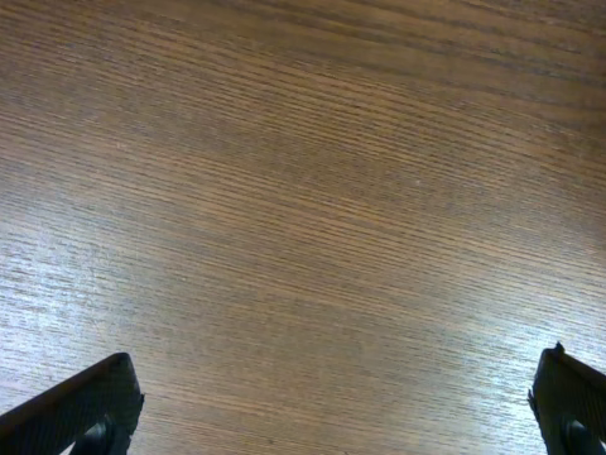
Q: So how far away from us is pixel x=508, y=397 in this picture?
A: 7.7 in
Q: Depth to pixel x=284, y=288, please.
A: 7.4 in
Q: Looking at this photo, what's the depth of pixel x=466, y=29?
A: 5.8 in
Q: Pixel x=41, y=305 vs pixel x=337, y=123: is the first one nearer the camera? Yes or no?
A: no
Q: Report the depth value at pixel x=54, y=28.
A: 6.4 in
